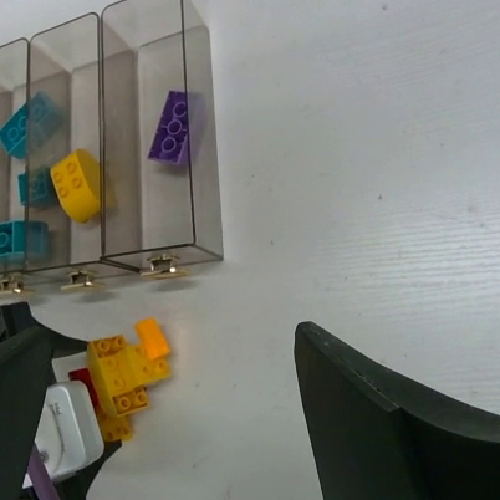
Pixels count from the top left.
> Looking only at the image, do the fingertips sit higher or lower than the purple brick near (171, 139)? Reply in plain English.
In the image, the fingertips appear lower than the purple brick near (171, 139).
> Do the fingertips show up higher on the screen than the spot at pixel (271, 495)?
Yes.
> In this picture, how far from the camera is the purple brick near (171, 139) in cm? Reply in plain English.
The purple brick near (171, 139) is at a depth of 42.1 cm.
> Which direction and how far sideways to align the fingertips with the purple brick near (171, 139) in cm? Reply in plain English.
To be in line with the purple brick near (171, 139), the fingertips should slide 0.9 cm to the left.
